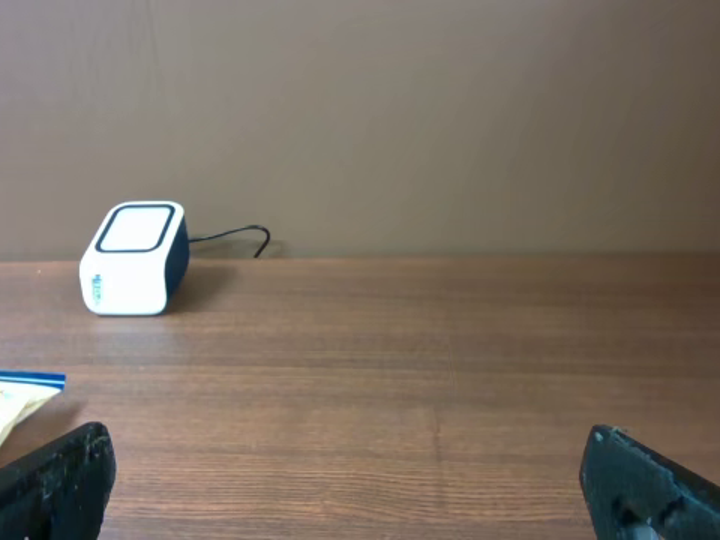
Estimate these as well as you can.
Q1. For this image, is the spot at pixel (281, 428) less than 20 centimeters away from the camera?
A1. No

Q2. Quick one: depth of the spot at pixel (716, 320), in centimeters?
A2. About 48.3 centimeters

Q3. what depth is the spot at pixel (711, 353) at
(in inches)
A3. About 17.0 inches

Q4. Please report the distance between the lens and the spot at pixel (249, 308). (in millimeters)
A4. About 513 millimeters

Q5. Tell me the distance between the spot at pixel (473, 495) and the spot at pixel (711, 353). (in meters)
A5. About 0.283 meters

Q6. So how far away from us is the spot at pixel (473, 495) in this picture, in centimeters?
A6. About 29.9 centimeters

